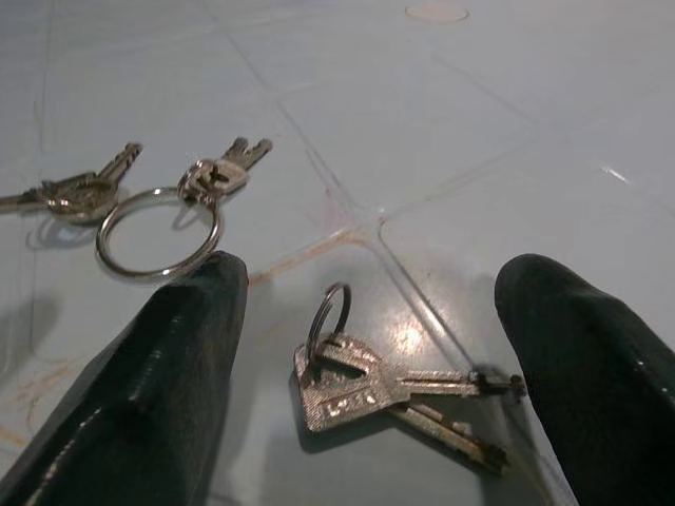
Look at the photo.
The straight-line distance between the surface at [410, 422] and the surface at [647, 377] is 0.052m.
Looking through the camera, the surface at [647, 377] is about 0.060m away.
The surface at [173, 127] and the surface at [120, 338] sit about 0.151m from each other.
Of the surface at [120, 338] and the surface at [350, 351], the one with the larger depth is the surface at [350, 351].
